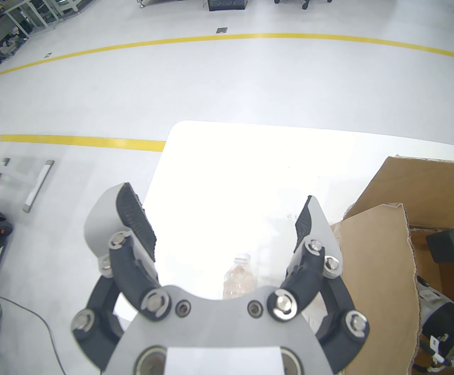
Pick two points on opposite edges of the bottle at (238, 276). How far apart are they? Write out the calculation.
Real span ~ 7.1 cm
Endpoints: (224, 276), (255, 276)
Apparent span = 255 - 224 = 31 px
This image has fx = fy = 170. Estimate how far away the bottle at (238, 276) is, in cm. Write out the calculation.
Depth = focal length * real span / apparent span = 170 * 7.1 / 31 = 38.9 cm
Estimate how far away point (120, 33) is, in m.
2.093
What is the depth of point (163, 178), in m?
0.508
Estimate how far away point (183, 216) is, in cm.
45.8
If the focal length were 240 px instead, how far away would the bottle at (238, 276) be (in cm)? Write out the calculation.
Depth = focal length * real span / apparent span = 240 * 7.1 / 31 = 55.0 cm
